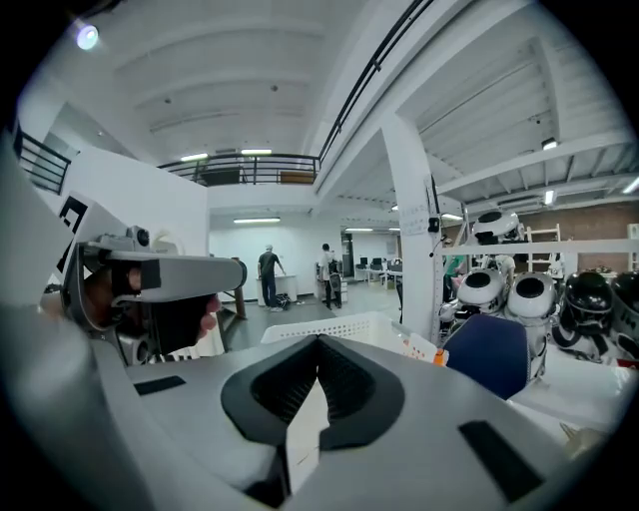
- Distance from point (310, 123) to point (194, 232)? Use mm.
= 4185
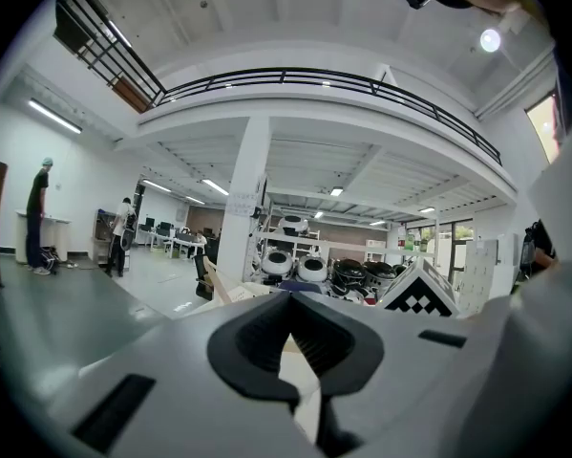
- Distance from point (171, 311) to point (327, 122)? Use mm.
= 3291
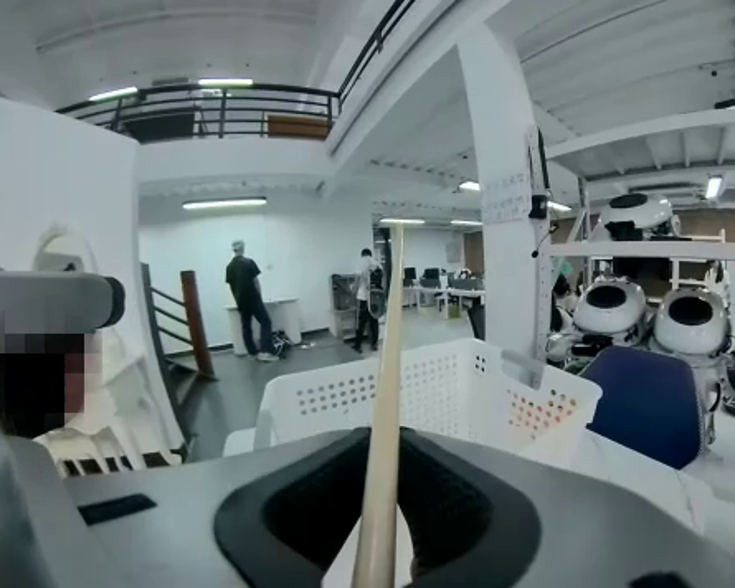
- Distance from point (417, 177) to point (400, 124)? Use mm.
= 1652
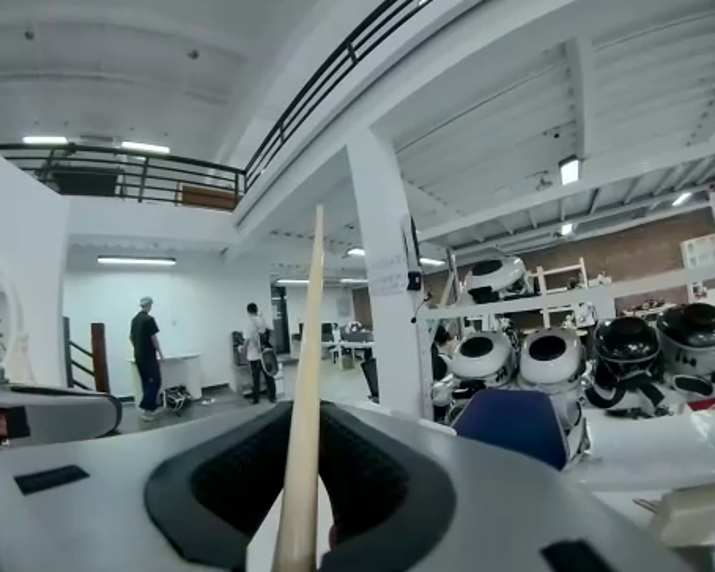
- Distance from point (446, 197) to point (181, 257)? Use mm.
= 4314
